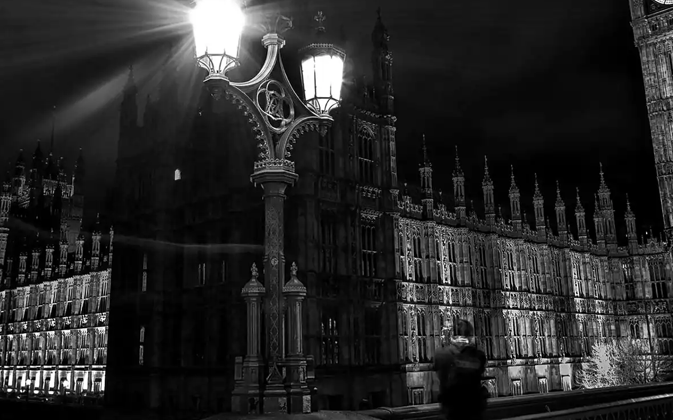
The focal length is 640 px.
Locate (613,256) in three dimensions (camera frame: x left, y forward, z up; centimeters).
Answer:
(-3128, 7299, -514)

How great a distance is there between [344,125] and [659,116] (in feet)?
159

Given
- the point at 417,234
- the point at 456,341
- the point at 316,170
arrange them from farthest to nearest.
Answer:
1. the point at 417,234
2. the point at 316,170
3. the point at 456,341

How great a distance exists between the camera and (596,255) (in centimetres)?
7212

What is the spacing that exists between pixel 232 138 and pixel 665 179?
5417 cm

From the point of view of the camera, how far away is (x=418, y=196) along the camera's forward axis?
53.2 m

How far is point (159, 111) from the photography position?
1525 inches

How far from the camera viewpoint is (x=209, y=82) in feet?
28.3

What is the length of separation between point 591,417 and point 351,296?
76.4ft

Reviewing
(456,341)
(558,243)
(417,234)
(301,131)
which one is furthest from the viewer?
(558,243)

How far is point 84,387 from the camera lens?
207ft

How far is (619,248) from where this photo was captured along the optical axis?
2867 inches

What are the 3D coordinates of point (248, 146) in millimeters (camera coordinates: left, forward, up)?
(4549, 32335, 3273)

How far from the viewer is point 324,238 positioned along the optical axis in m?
33.5

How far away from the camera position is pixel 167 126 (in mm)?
38086

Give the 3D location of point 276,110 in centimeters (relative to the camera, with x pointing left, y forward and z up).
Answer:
(93, 968, 155)

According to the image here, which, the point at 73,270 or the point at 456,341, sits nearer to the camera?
the point at 456,341

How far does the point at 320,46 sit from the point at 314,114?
1.09m

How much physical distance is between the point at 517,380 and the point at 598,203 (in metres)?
27.6

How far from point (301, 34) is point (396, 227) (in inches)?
755

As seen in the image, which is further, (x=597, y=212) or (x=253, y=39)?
(x=597, y=212)

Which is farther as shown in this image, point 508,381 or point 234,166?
point 508,381

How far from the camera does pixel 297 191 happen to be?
31.6 metres
